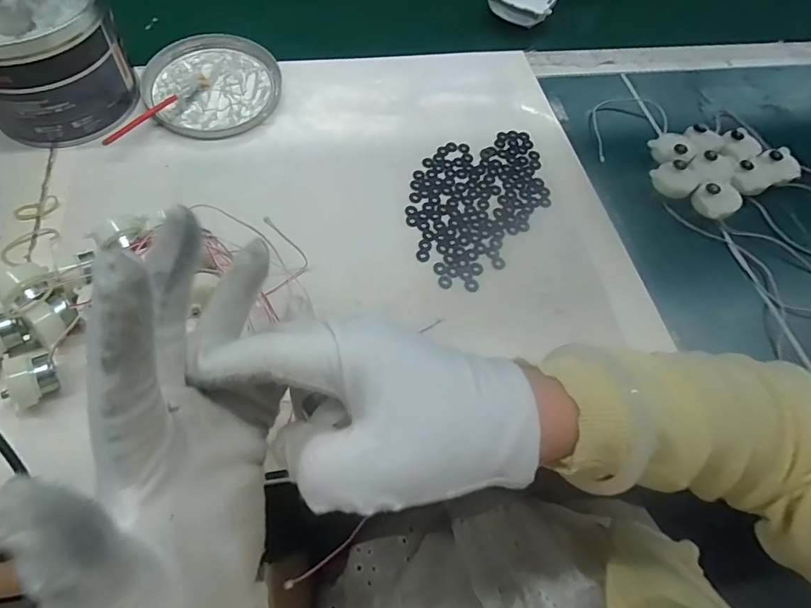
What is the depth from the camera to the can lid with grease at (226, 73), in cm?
46.0
